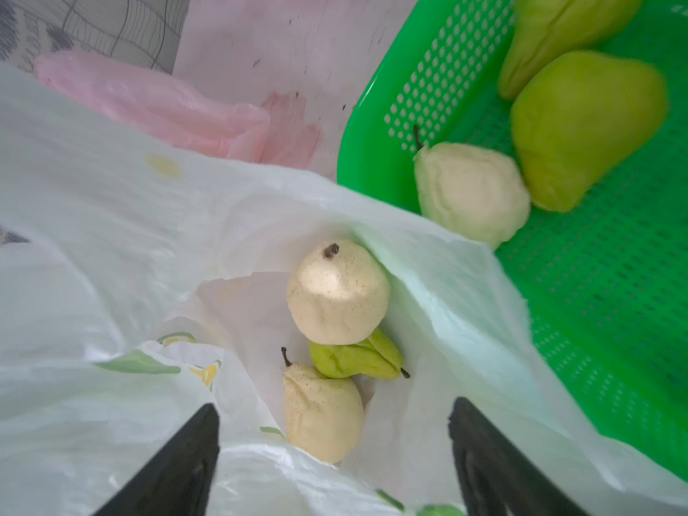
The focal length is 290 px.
In Hebrew reading order, which of the pale cream pear at (x=338, y=290) or the bumpy cream pear at (x=472, y=192) would be read first?
Options: the bumpy cream pear | the pale cream pear
=> the bumpy cream pear
If the gripper ignored the item closer to the image's bottom edge, which of the pale cream pear at (x=338, y=290) or the smooth green pear at (x=584, y=129) would it pick?
Options: the pale cream pear | the smooth green pear
=> the smooth green pear
In the camera image, the pale cream pear at (x=338, y=290) is present on which side of the bumpy cream pear at (x=472, y=192): right or left?
Options: left | right
=> left
Assuming the small green pear at (x=355, y=360) and the smooth green pear at (x=584, y=129) were identical in real size, which would cover fewer pixels, the small green pear at (x=355, y=360) or the smooth green pear at (x=584, y=129)?
Options: the small green pear | the smooth green pear
=> the small green pear
